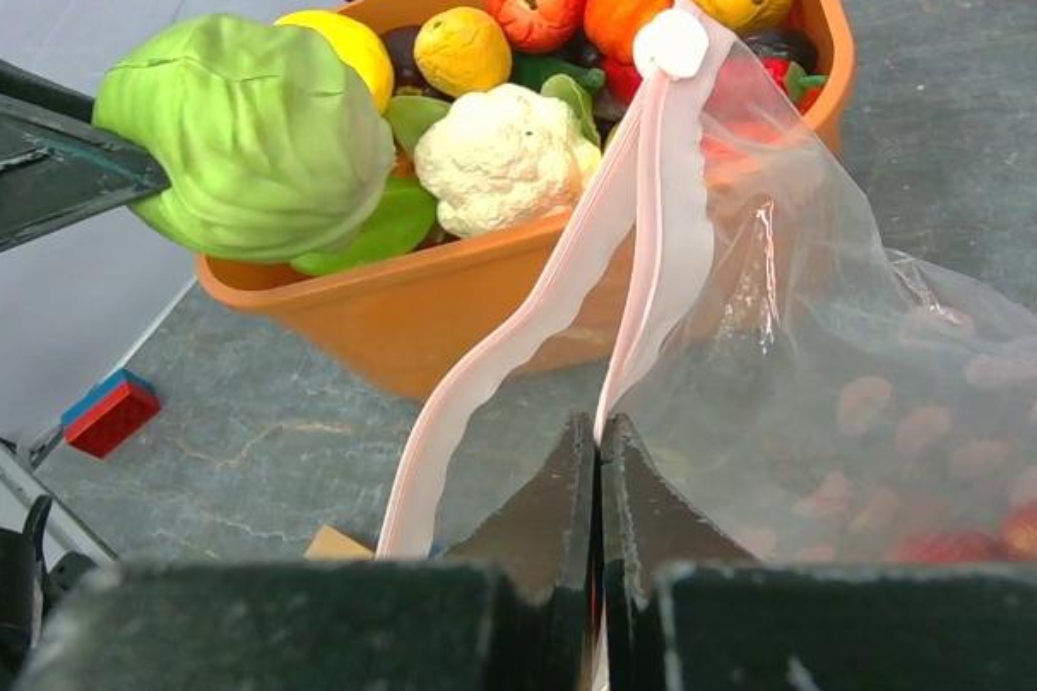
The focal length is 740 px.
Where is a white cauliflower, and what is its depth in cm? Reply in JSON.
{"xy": [507, 161], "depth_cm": 44.1}
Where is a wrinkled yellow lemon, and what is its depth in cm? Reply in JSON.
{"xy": [462, 47], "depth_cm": 46.4}
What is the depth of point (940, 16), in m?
0.571
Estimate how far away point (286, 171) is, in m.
0.249
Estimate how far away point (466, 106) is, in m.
0.460
